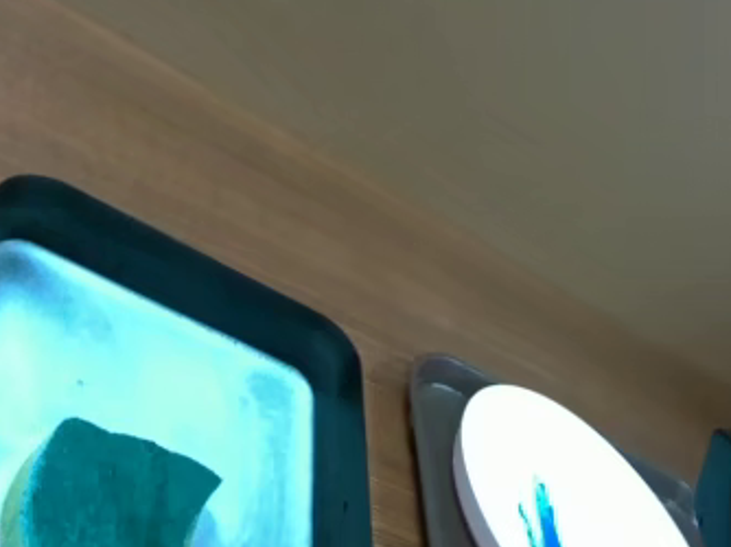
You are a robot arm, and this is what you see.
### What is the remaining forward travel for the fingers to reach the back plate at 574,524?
0.227 metres more.

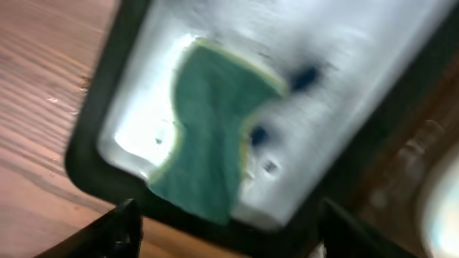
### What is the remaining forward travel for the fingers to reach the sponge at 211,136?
0.067 metres more.

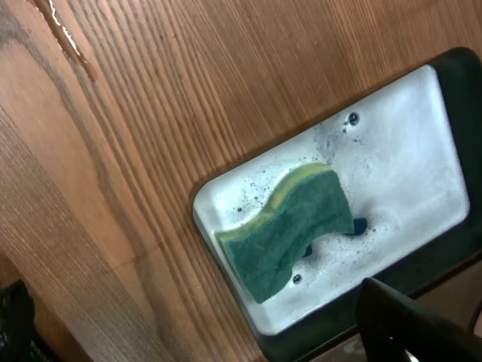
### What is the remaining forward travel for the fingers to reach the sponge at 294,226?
0.153 metres more.

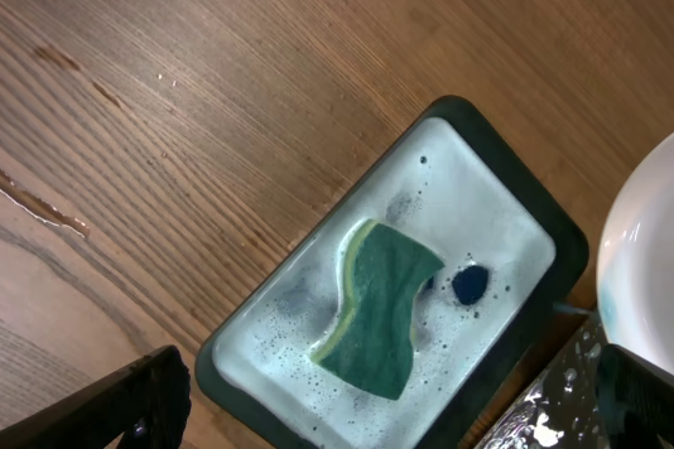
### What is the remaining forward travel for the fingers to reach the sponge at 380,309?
0.162 metres more.

